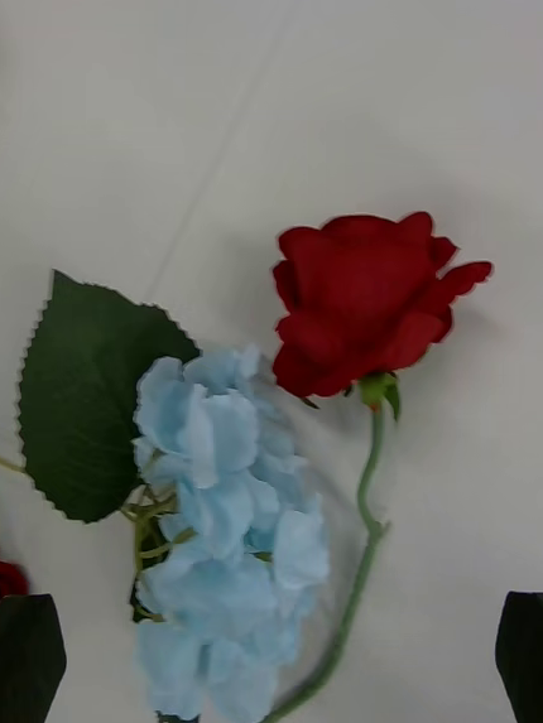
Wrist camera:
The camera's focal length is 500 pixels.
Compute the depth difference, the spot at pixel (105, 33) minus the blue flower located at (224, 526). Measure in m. 0.080 m
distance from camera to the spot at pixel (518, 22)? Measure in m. 0.206 m
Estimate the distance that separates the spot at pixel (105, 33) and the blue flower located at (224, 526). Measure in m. 0.254 m
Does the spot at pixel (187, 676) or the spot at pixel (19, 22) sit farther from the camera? the spot at pixel (19, 22)
